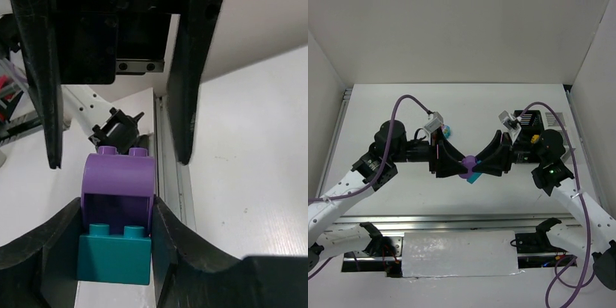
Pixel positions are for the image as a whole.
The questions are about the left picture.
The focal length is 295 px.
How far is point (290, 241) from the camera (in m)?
0.407
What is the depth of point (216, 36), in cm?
71.1
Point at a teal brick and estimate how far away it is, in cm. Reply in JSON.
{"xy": [114, 253], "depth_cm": 12.6}
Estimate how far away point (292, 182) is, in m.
0.462
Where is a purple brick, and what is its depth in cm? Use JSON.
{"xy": [118, 174], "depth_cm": 13.0}
